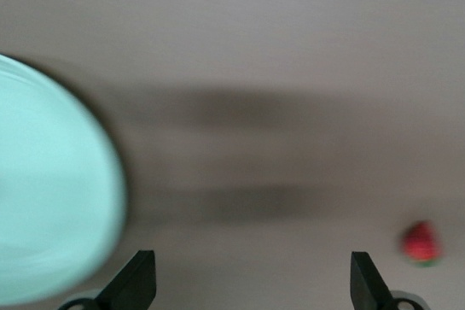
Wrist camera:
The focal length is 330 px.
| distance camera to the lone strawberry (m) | 0.30 |
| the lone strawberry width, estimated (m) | 0.04 |
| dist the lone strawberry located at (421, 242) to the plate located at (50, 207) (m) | 0.32 |
